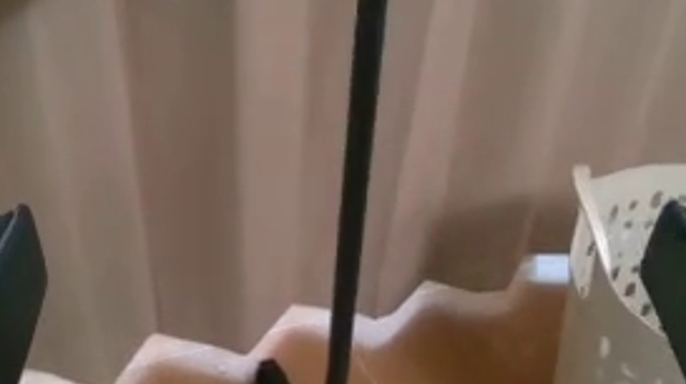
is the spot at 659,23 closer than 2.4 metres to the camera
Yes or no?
Yes
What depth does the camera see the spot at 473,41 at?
Roughly 0.998 metres.
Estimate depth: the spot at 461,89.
1.031 metres from the camera.
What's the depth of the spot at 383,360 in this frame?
The spot at 383,360 sits about 1.120 metres away.
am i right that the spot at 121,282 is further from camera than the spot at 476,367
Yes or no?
No
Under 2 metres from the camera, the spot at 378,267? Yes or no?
Yes
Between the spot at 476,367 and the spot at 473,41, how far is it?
Roughly 0.438 metres.
